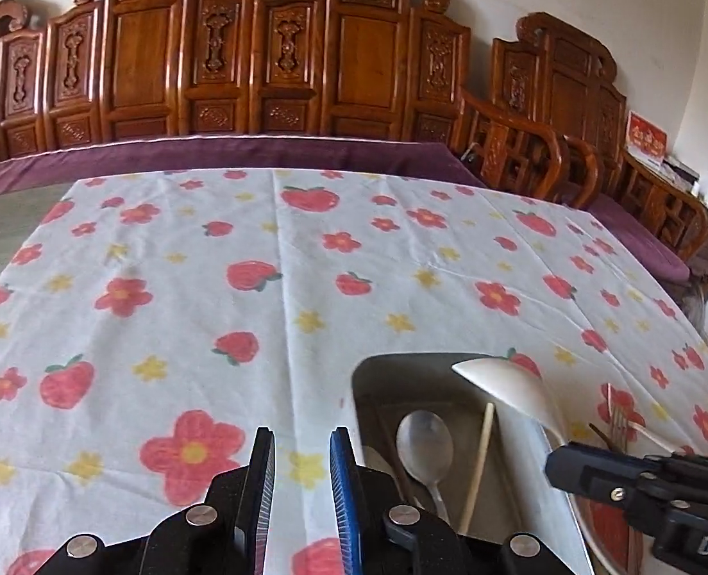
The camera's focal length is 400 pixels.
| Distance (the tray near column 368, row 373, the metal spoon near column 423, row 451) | 0.061m. |
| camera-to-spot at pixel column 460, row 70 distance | 1.177m. |
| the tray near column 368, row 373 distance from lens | 0.244m. |
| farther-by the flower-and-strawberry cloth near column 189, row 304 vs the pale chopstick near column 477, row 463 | 0.084m. |
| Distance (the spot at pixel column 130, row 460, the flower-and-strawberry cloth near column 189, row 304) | 0.159m. |
